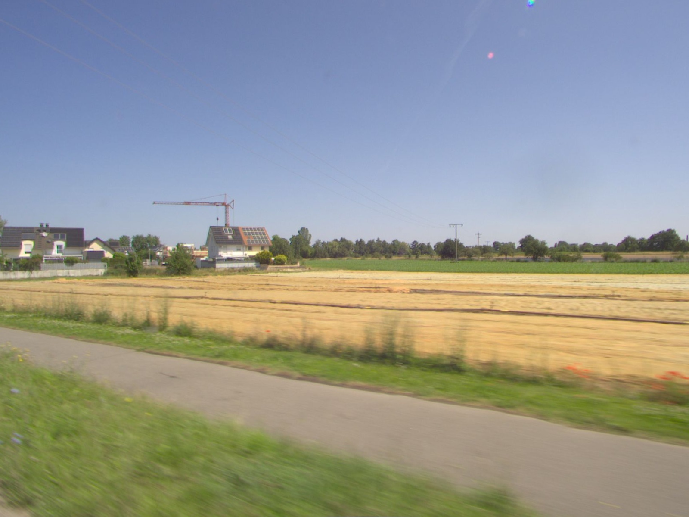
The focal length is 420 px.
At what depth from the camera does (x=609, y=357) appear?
29.8ft

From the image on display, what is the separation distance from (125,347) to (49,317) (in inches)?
301

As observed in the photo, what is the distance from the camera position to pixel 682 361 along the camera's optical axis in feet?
27.5

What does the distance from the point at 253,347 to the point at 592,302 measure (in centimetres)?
1780

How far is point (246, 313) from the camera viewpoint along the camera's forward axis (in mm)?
17361

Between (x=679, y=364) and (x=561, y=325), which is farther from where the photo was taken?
(x=561, y=325)

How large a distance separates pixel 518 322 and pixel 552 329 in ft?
5.80

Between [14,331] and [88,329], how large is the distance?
263cm

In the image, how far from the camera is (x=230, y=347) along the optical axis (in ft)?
31.0

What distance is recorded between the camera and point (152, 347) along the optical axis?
33.3 feet

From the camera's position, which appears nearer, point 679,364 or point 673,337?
point 679,364

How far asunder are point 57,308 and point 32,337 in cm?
471

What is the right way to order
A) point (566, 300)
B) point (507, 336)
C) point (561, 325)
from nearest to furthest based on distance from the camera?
1. point (507, 336)
2. point (561, 325)
3. point (566, 300)

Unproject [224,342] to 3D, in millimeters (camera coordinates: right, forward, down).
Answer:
(-2960, 10574, 1988)

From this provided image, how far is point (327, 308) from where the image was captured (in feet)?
64.5

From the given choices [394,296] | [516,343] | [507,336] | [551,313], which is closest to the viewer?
[516,343]

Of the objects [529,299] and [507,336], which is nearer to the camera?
[507,336]

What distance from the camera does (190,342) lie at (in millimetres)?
10245

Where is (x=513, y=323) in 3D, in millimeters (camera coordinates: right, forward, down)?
(5749, 14100, 2142)

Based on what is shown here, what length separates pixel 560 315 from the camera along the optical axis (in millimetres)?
15265

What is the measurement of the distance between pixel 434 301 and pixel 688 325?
11.1 meters

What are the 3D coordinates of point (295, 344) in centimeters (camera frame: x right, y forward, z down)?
(-111, 955, 187)

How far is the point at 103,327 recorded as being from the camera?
1287 cm
